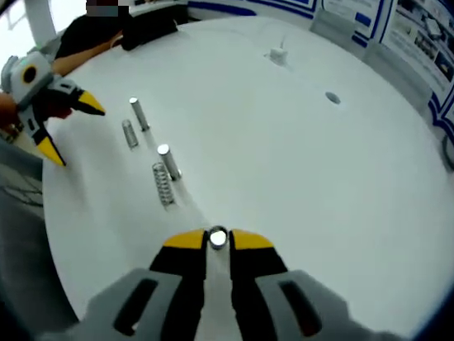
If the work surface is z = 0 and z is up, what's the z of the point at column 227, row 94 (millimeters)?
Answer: 0
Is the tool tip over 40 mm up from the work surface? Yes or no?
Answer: yes
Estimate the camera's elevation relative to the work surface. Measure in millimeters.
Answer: 190
